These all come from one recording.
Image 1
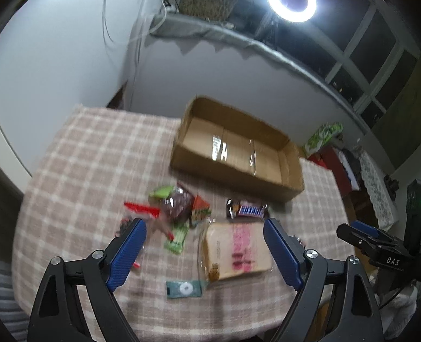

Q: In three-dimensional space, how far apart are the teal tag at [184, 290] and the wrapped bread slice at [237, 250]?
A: 0.090 m
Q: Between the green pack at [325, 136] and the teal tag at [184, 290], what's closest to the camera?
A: The teal tag
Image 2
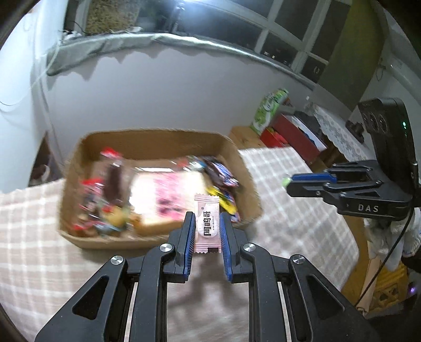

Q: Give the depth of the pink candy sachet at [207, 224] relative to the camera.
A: 0.122 m
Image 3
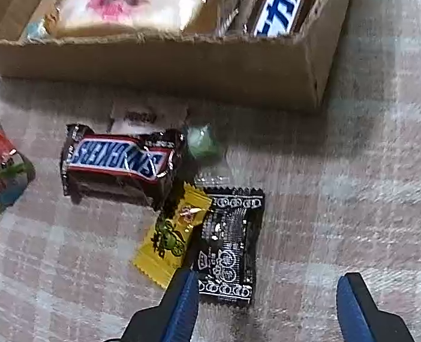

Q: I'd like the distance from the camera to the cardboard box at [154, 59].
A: 0.148 m
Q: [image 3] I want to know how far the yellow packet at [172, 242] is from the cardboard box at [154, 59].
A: 0.079 m
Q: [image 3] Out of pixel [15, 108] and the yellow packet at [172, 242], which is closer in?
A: The yellow packet at [172, 242]
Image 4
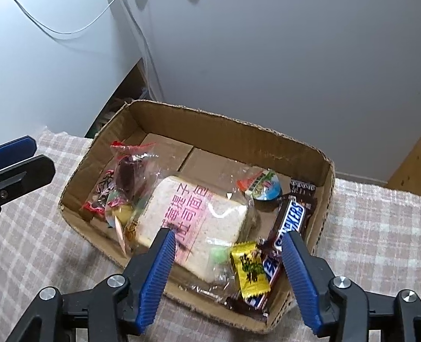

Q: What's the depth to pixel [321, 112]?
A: 0.686 m
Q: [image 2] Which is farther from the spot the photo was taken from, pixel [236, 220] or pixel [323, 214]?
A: Pixel [323, 214]
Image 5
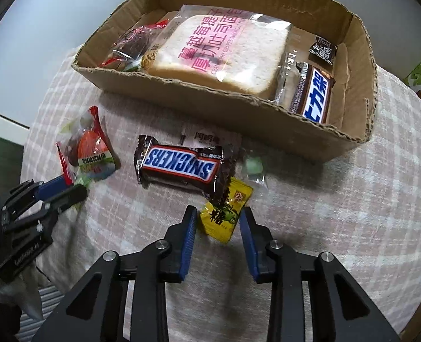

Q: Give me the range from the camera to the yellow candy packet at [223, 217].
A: 0.121 m
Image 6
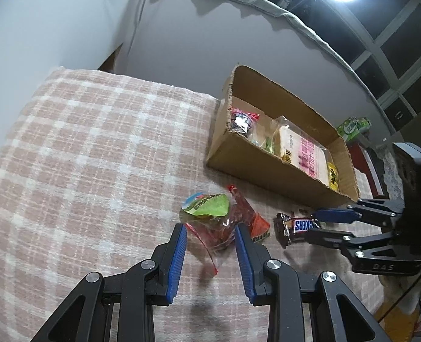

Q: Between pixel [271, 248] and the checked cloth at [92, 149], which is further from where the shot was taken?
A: Pixel [271, 248]
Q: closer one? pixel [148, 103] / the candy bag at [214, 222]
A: The candy bag at [214, 222]
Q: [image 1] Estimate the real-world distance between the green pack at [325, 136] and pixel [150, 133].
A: 0.975 m
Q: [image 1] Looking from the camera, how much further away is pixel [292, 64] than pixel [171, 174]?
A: 0.296 m
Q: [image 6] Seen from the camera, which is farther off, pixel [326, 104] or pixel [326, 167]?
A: Pixel [326, 104]
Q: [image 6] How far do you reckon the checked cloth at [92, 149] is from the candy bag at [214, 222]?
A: 0.143 m
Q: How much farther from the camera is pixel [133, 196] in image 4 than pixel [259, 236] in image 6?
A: 0.071 m
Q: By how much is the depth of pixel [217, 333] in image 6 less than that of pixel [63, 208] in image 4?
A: 0.111 m
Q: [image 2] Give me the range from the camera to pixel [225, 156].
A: 0.299 m
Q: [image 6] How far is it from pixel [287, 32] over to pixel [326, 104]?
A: 0.422 m
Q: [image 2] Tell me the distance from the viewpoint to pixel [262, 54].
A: 1.291 m
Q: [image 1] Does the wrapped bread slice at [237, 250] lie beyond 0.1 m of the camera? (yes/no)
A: Yes
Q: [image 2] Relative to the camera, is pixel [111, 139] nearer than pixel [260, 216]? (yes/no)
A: No
